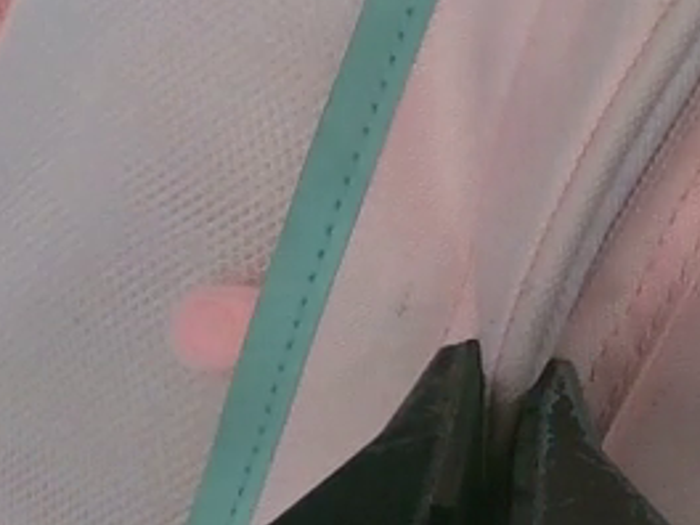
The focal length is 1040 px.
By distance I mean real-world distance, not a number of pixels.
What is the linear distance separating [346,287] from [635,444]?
0.048 meters

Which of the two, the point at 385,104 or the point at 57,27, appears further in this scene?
the point at 57,27

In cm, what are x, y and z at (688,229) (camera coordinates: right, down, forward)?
(4.8, -0.5, 14.2)

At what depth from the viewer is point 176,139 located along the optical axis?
17.3cm

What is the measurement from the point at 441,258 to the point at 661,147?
0.036 m

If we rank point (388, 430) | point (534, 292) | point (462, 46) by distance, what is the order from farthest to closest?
point (462, 46)
point (534, 292)
point (388, 430)

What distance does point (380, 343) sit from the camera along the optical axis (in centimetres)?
15.5

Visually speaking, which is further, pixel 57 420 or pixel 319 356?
pixel 57 420

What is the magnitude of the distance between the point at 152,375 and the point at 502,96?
0.233 ft

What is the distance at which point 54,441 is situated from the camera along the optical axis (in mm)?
181

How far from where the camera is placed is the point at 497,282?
13.7 cm

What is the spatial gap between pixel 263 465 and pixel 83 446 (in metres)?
0.034

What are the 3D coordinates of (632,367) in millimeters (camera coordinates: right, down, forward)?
(40, 15, 143)

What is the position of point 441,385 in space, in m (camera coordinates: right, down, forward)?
(0.011, 0.014, 0.123)

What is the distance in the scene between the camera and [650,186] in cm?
13.9

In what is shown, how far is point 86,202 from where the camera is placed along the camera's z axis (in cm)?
17.9

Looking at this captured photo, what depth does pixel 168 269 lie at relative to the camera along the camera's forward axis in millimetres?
172

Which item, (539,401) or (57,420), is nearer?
(539,401)

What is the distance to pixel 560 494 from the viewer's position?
8.9 centimetres

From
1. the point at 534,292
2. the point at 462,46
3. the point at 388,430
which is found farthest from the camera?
the point at 462,46

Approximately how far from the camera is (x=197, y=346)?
169 millimetres

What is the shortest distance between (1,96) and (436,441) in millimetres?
118

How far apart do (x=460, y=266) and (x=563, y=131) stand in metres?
0.027
